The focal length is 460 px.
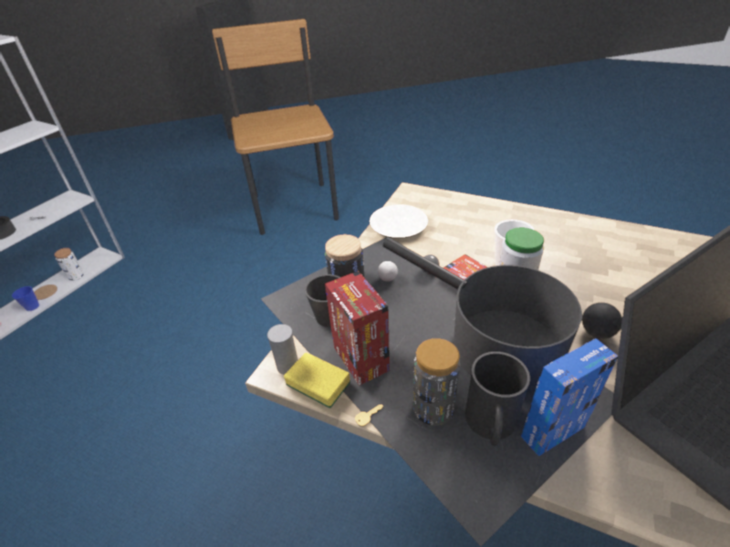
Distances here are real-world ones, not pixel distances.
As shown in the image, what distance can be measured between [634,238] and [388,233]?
576mm

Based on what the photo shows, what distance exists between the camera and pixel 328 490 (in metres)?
1.283

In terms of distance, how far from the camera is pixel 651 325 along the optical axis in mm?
661

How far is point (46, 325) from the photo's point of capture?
1853 millimetres

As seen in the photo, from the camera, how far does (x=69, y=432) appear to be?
57.67 inches

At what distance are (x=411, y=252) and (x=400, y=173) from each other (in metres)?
1.934

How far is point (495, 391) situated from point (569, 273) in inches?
15.09

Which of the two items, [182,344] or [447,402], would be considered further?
[182,344]

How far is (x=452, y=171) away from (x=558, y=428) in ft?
7.239

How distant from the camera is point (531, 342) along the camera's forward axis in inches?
32.90

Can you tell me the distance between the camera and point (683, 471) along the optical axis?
2.093 feet

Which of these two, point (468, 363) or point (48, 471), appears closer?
point (468, 363)

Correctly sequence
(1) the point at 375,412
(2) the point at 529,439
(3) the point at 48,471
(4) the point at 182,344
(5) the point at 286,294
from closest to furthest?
(2) the point at 529,439, (1) the point at 375,412, (5) the point at 286,294, (3) the point at 48,471, (4) the point at 182,344

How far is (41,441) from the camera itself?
4.739 ft

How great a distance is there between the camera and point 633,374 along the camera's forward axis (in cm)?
68.5

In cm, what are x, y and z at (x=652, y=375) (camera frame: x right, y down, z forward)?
(45.9, 16.2, 72.8)

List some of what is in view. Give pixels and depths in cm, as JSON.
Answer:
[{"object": "box", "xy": [567, 395], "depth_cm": 58.5}, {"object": "pot", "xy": [507, 313], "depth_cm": 89.5}, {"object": "mug", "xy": [489, 405], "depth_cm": 64.7}, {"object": "sponge", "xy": [318, 379], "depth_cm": 76.8}]

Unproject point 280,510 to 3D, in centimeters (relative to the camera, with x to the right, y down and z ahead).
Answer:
(-23.1, 64.7, 124.7)
